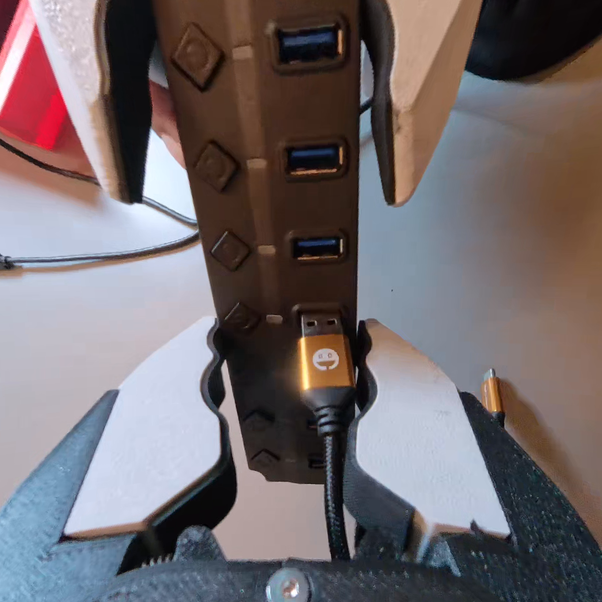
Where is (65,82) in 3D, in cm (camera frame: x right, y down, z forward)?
(-5.2, -4.7, 8.4)

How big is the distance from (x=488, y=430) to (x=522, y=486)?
0.015 meters

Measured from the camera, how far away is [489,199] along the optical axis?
216 millimetres

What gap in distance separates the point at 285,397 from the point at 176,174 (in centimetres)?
20.8

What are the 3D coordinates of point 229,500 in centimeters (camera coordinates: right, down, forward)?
(-1.6, 4.4, 7.1)

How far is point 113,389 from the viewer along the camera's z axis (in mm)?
247

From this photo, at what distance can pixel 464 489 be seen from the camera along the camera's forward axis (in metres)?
0.065

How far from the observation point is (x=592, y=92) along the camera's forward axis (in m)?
0.216

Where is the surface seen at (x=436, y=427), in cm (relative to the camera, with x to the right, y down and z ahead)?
(3.1, 3.0, 7.9)

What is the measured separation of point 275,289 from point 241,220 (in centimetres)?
2.2

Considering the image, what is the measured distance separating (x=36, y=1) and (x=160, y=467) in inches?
3.91

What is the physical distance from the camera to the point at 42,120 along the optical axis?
26.8 cm

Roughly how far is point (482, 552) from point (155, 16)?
12.6cm

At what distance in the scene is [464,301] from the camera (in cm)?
20.8

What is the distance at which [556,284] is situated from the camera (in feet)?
0.654

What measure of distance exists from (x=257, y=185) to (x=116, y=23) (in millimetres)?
42

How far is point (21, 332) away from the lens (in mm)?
273

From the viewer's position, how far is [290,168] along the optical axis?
97mm
